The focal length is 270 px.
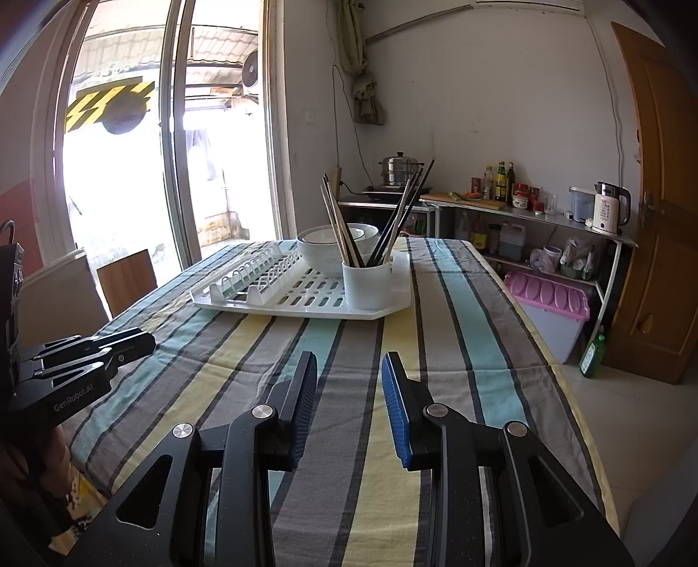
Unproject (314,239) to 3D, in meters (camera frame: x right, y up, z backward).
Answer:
(-0.064, 0.107, -0.530)

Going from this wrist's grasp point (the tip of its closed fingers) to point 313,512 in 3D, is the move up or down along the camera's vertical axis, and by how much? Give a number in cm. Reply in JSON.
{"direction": "down", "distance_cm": 11.8}

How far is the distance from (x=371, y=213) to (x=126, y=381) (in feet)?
5.53

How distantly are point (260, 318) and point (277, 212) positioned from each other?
1352mm

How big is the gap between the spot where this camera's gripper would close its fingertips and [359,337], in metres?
0.21

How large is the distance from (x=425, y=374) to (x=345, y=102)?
1913 millimetres

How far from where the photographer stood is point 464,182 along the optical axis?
154.9 centimetres

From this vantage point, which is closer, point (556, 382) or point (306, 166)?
point (556, 382)

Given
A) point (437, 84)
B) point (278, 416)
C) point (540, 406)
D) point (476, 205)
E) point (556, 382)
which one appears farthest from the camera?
point (437, 84)

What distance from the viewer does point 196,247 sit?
1.24 meters

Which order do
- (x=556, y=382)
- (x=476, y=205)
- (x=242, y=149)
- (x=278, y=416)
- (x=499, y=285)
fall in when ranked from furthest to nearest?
(x=242, y=149)
(x=476, y=205)
(x=499, y=285)
(x=556, y=382)
(x=278, y=416)

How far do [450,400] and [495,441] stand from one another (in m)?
0.18

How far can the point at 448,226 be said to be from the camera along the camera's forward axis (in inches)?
58.40

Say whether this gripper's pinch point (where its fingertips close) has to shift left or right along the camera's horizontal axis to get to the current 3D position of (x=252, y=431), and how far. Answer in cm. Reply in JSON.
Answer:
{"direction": "left", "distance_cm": 2.8}

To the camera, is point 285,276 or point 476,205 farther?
point 476,205

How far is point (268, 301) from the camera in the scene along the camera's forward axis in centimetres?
42.2

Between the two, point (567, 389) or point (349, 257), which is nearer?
point (567, 389)

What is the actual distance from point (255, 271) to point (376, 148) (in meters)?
1.72

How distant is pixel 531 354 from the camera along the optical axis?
266 mm

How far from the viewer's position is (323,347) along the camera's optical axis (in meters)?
0.32

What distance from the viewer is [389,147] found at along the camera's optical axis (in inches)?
69.76

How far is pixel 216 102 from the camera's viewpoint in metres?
2.47

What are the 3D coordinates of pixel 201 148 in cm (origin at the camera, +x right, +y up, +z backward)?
(-167.3, 166.4, -244.3)

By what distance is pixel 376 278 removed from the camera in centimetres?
35.6

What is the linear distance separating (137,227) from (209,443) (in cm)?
141.9

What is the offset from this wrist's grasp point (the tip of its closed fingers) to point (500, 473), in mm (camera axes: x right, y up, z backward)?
(44, -16, 73)

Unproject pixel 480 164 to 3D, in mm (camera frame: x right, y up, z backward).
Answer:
(854, 823, -1432)
